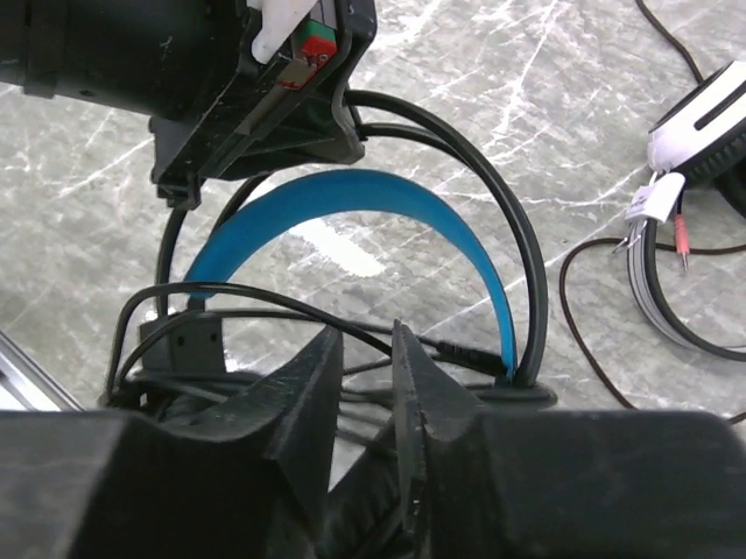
> Pushing the marble at pixel (583, 313) in a straight line until it touches the blue headband at pixel (350, 192): which way does the marble at pixel (583, 313) travel in the camera's view, left or right?
[a] left [b] right
[a] left
> To pass between the blue headband at pixel (350, 192) and the white headphones at pixel (705, 111) without going around either, which side of the white headphones at pixel (705, 111) should the fingers skim past, right or left?
[a] left [b] right
[a] left
> Which way should the gripper move sideways to back away from the white headphones at pixel (705, 111), right or left, from the camera's view?
[a] right [b] left
[b] left
> Would it be correct to say the blue headband at pixel (350, 192) sits farther from the lens than the white headphones at pixel (705, 111)?
[a] yes [b] no
[b] no
